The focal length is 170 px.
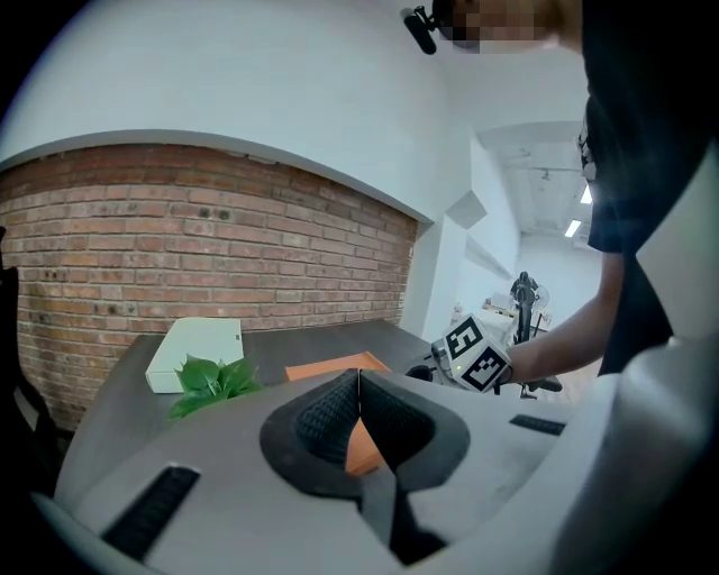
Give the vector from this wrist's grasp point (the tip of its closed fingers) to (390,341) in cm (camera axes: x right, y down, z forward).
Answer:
(13.6, 21.1, 68.3)

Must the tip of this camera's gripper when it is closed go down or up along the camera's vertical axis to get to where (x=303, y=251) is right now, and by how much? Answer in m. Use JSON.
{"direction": "up", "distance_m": 0.214}

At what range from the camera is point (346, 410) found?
8.2 cm

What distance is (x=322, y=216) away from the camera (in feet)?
2.38

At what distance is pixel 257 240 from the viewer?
589 millimetres

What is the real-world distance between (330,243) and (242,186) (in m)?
0.44

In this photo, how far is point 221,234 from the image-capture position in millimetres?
504

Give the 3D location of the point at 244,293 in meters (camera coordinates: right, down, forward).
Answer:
(-0.463, 0.025, 0.598)

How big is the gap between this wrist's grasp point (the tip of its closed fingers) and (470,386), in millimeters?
171

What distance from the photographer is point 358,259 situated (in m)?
0.90

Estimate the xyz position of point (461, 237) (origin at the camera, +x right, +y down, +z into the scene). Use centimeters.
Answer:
(77.5, -38.7, 117.1)

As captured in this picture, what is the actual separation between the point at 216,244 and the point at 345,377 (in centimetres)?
69.3

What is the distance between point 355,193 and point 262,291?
0.64 meters

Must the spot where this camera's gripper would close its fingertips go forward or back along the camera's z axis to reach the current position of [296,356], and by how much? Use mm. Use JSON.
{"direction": "forward", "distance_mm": 443}

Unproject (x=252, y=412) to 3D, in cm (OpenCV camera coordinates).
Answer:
(-4.2, 4.9, 5.1)

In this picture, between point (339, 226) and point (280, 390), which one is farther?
point (339, 226)

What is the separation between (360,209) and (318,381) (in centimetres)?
88.3

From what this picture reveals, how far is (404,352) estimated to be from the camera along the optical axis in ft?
2.34

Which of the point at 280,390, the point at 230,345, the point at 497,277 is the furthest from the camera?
the point at 497,277

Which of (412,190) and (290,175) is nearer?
(290,175)

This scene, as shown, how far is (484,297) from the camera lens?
273.3 centimetres

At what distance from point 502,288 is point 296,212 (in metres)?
4.94

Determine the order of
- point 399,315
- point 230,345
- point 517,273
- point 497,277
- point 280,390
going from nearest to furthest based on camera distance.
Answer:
point 280,390 → point 230,345 → point 399,315 → point 497,277 → point 517,273

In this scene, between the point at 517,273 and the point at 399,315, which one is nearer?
the point at 399,315

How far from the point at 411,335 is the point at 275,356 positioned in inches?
27.36

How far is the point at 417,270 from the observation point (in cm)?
114.7

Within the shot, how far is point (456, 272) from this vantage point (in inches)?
48.33
